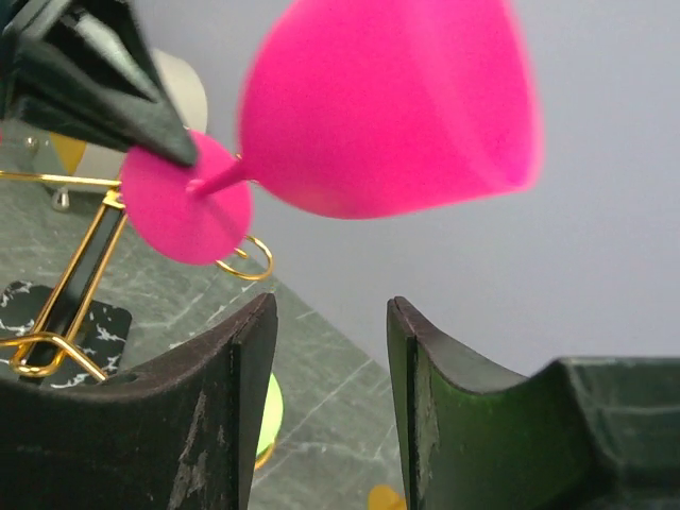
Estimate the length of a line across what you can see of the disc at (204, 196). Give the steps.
Physical size ≈ 6.5 cm
Edges: (129, 217), (247, 185)
Apparent size = √((247 - 129)² + (217 - 185)²) = 122 px
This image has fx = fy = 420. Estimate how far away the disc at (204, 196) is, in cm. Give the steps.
Depth = focal length · physical size / apparent size = 420 · 6.5 / 122 = 22.4 cm
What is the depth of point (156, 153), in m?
0.208
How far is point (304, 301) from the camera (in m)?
0.841
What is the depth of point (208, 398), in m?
0.079
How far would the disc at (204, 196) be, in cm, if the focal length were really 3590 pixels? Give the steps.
Depth = focal length · physical size / apparent size = 3590 · 6.5 / 122 = 191.3 cm
